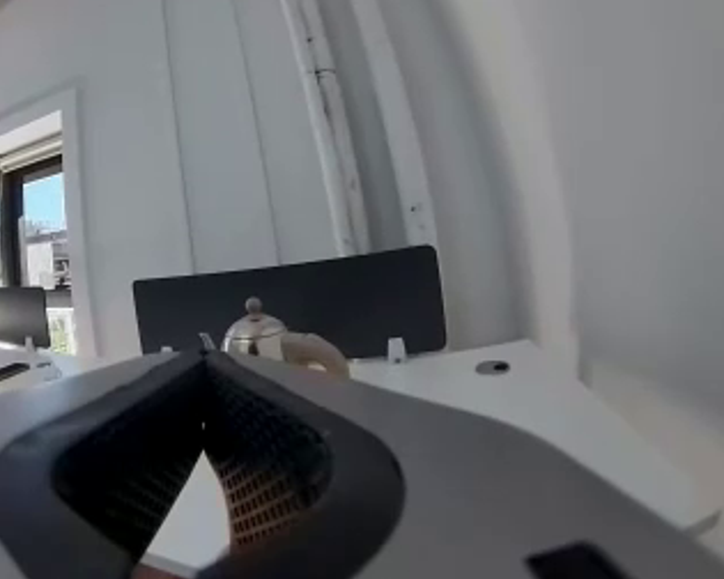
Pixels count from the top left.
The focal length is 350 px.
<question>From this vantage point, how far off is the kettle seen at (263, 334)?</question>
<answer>51.5 cm</answer>
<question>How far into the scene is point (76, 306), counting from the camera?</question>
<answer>108.5 cm</answer>
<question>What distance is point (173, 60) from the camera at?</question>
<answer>95.4 cm</answer>
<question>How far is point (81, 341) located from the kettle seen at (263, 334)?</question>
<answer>111.0 cm</answer>
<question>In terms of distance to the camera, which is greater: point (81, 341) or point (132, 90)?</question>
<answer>point (81, 341)</answer>
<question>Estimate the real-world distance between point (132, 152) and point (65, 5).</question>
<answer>97.4 cm</answer>
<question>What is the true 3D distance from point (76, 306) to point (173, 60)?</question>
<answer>107.2 cm</answer>
